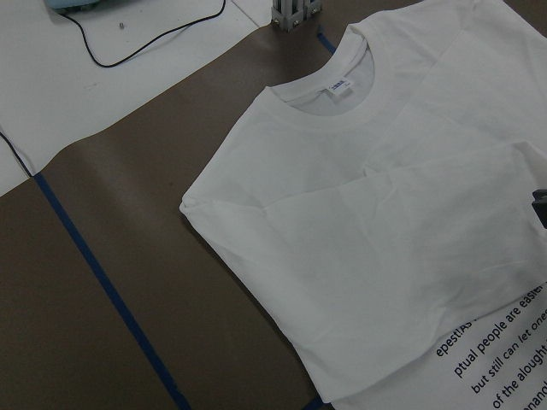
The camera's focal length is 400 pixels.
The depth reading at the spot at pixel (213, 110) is 50.5cm.
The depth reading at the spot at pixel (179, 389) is 39.0cm.
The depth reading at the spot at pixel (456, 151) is 47.1cm.
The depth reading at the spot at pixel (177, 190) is 46.7cm.
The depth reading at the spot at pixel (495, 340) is 39.2cm.
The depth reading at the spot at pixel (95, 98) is 64.5cm.
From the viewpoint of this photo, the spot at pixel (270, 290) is 42.1cm away.
